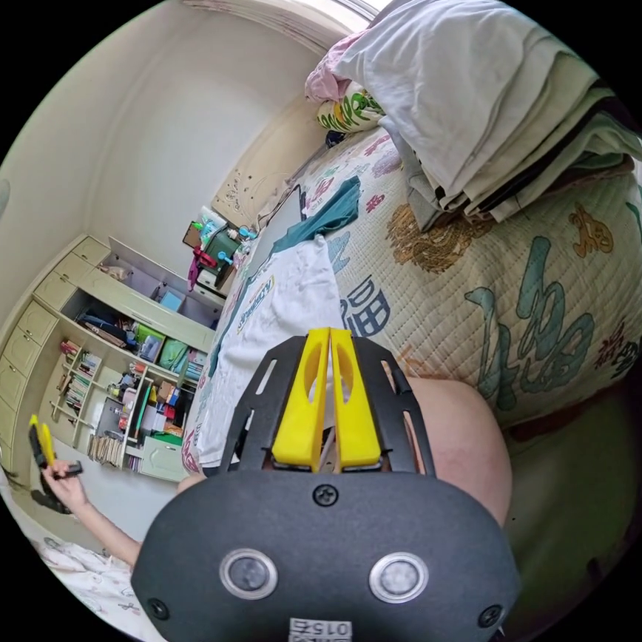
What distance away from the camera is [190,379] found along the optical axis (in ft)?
8.74

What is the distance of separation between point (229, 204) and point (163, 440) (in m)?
3.37

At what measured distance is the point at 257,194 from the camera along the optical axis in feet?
7.94

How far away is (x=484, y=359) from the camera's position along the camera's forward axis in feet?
0.59

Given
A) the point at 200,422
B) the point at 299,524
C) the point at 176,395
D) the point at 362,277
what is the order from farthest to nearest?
1. the point at 176,395
2. the point at 200,422
3. the point at 362,277
4. the point at 299,524

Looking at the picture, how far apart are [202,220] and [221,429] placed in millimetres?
3156

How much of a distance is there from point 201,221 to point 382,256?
3.28 metres

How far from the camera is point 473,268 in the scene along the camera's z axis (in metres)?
0.20

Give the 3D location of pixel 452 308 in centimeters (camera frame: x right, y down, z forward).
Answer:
(15.0, -1.6, 21.2)

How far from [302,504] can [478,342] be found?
22.7cm

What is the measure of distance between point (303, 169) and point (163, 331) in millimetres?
2963

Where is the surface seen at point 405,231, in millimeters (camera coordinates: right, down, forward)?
(137, -149, 313)

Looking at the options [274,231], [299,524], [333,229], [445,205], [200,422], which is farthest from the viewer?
[274,231]

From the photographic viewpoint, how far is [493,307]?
0.580 ft

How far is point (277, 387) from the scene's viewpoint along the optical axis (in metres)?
0.08

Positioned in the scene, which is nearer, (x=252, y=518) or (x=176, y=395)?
(x=252, y=518)

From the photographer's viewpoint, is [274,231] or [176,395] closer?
[274,231]

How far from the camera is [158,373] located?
2.38m

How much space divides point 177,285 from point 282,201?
254.4cm

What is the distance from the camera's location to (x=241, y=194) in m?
2.42

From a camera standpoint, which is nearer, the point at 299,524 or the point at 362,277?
the point at 299,524

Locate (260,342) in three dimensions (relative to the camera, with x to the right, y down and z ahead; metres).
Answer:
(-0.153, 0.053, 0.516)

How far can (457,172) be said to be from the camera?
0.14 metres
